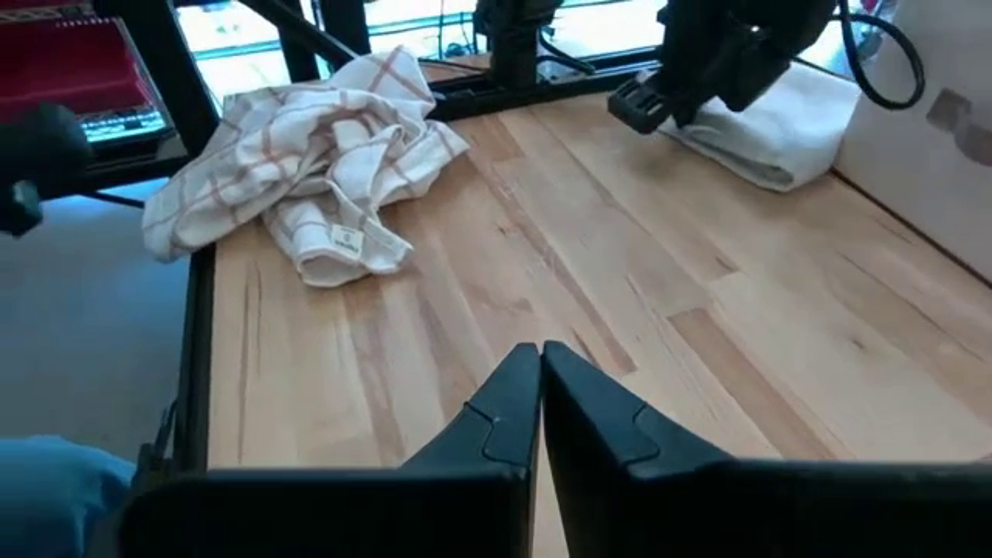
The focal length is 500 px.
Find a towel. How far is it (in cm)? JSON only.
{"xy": [326, 149], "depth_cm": 44.6}
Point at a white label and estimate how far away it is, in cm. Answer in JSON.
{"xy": [346, 237], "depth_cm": 40.4}
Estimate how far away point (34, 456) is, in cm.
27.3
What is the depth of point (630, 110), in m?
0.476
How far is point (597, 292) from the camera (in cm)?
39.1
